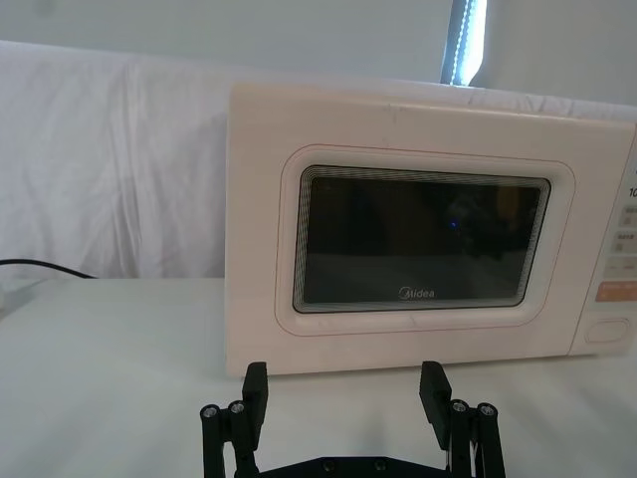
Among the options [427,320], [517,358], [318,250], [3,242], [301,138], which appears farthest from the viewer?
[3,242]

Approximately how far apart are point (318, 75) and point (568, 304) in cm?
45.6

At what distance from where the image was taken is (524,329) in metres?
0.399

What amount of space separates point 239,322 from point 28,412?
173 mm

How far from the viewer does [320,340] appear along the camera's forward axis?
35.1 centimetres

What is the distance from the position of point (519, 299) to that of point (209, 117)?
476mm

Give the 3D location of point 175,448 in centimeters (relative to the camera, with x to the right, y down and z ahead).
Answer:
(-10.4, 15.0, 27.8)

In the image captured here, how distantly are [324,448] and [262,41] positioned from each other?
75.1 cm

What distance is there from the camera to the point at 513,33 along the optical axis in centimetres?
88.0

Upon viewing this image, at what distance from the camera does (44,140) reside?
1.794 ft

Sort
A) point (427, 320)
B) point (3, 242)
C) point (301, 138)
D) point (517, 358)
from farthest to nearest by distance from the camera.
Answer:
point (3, 242) → point (517, 358) → point (427, 320) → point (301, 138)

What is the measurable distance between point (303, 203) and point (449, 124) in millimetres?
130

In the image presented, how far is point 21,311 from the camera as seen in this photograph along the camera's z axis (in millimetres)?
448

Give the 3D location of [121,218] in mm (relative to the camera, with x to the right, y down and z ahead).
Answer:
(-304, -30, 597)

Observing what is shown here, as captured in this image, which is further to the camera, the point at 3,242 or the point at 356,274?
the point at 3,242

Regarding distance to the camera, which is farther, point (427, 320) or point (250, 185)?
point (427, 320)

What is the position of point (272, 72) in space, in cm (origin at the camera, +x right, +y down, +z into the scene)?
(-7.5, -25.2, 59.6)

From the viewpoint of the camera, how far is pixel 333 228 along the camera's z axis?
0.326 metres

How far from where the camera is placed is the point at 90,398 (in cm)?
32.2

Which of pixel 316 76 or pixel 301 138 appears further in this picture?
pixel 316 76

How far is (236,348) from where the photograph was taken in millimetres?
335

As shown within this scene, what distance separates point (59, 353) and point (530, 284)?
0.465 meters

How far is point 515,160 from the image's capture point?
1.085 feet
